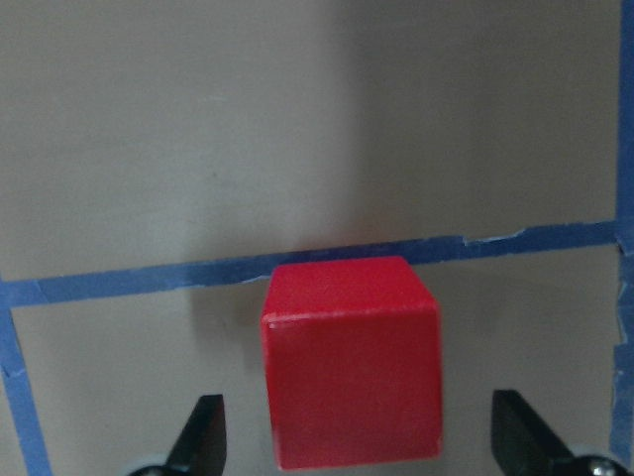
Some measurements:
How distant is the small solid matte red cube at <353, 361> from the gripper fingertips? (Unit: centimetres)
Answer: Around 4.3 centimetres to the small solid matte red cube at <353, 361>.
